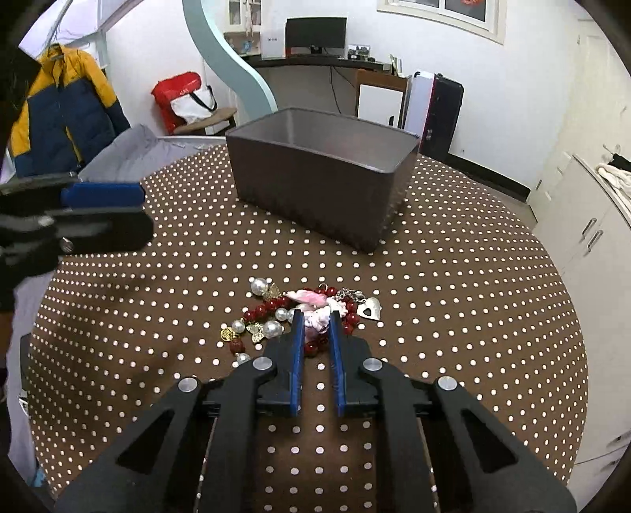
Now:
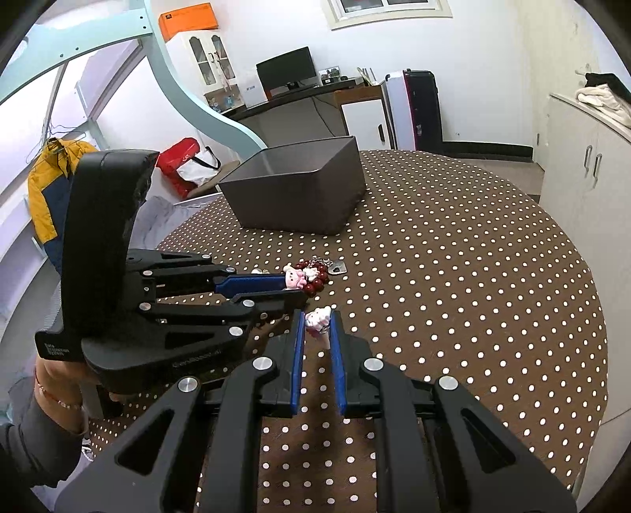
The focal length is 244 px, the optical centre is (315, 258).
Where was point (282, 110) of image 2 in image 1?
[296, 70]
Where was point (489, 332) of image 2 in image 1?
[510, 418]
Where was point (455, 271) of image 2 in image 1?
[494, 344]
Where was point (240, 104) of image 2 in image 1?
[256, 53]
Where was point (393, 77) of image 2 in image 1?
[422, 76]
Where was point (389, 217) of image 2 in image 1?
[432, 250]
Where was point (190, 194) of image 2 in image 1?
[177, 130]
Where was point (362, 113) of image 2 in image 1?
[380, 99]
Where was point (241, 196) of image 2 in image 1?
[255, 162]
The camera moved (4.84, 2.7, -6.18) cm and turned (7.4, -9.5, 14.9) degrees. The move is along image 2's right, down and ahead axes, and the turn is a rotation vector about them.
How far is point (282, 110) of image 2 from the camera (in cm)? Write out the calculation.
Match in image 1: (296, 70)
Lens distortion: too large to triangulate
Depth by eye ≈ 198.5 cm
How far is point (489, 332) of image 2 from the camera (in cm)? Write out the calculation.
Match in image 1: (510, 418)
Lens distortion: too large to triangulate
Depth by eye ≈ 11.6 cm
